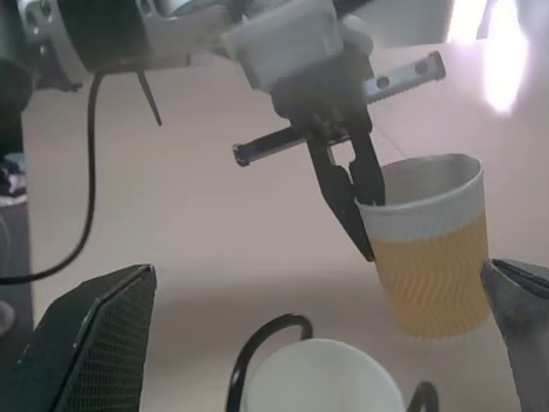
Which has the larger distance to the camera, point (x=87, y=68) or point (x=42, y=161)?

Point (x=42, y=161)

what depth is point (x=333, y=24) at

0.268 m

What is the direct line distance between point (x=87, y=68) and point (x=333, y=24)?

0.142 m

What is the depth value of point (x=433, y=251)?

0.284 m

How far is point (x=397, y=273) from where the picture was taken?

0.300 m

Please report the distance between the lens and point (x=344, y=81).

0.281 m

From the camera's point of view, is point (x=294, y=44) more than 0.4 m away?

No

